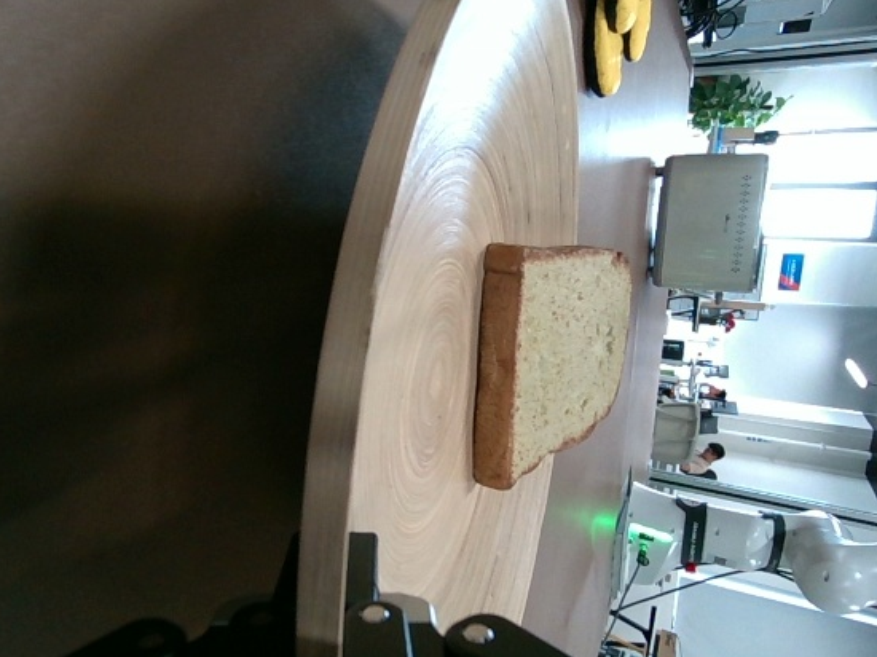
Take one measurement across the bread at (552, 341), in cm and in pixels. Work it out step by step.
True size ≈ 10.5 cm
Endpoints: (544, 460), (560, 245)
Size in pixels = √((560 - 544)² + (460 - 245)²) = 216 px
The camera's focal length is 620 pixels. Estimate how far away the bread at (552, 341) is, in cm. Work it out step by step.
Depth = focal length · true size / size in pixels = 620 · 10.5 / 216 = 30.1 cm
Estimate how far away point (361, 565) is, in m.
0.142
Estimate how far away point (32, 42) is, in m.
0.111
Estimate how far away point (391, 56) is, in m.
0.227
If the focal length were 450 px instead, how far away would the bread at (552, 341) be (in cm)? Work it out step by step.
Depth = focal length · true size / size in pixels = 450 · 10.5 / 216 = 21.9 cm
